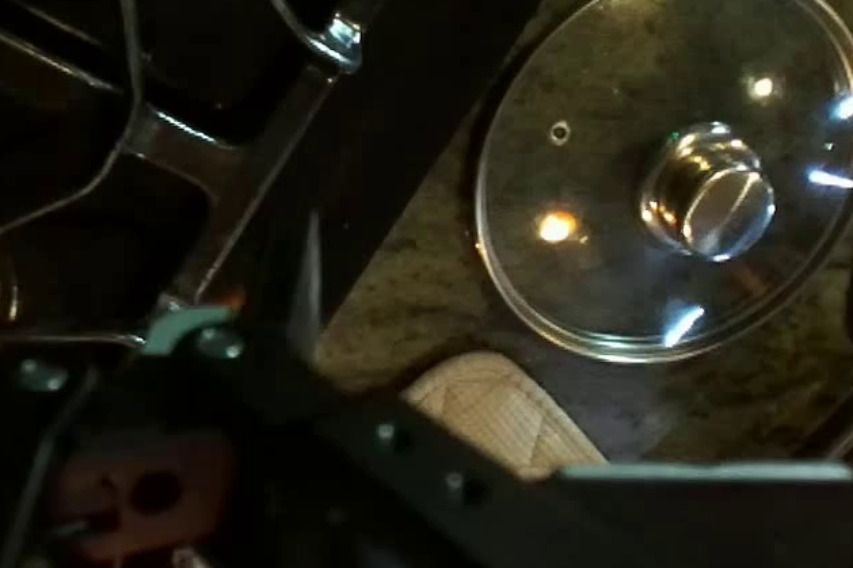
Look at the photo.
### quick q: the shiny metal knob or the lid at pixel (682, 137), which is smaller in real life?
the shiny metal knob

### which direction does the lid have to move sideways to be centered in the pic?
left

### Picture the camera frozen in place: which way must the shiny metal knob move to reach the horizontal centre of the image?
left

